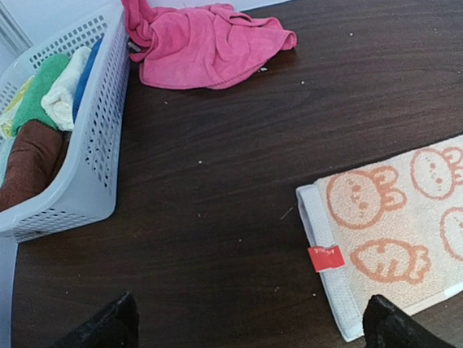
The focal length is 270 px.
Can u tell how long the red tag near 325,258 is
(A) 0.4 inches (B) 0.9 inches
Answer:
(B)
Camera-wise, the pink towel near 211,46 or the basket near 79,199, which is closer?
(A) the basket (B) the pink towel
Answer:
(A)
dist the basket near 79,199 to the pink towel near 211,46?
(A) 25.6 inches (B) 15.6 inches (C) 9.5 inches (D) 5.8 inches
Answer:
(C)
